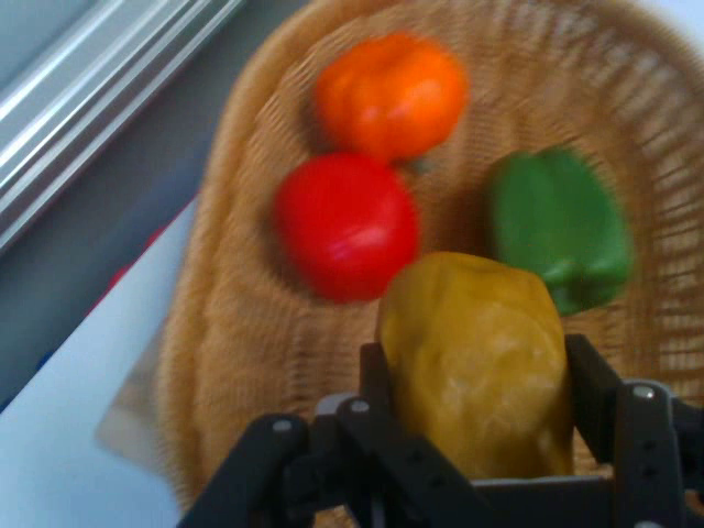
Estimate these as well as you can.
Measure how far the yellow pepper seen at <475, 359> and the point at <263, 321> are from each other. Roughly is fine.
Just about 8 in.
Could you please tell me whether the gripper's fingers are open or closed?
The fingers are partly open, spaced apart on either side of an object.
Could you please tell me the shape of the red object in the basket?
Round, roughly spherical.
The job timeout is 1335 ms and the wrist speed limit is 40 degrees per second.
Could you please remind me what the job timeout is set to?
The job timeout is set to 1335 ms.
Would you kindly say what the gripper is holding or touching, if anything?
The gripper appears to be holding a lumpy, mustard-yellow object between its fingers.
